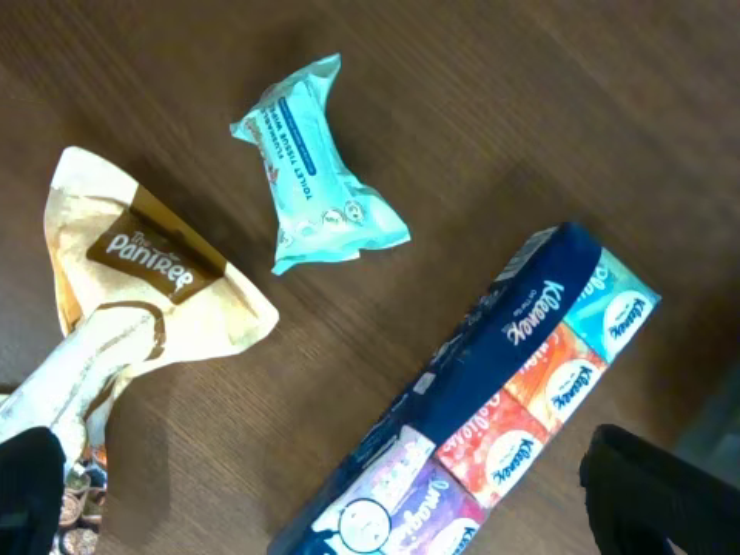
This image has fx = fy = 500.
The distance between the lens and the spot at x=728, y=392 is 37.6 cm.
The spot at x=185, y=165 is at a depth of 31.6 cm.
In this image, the depth of the spot at x=551, y=116 is roughly 37.1 cm.
The range from the camera to the spot at x=617, y=529 is 7.3 cm.
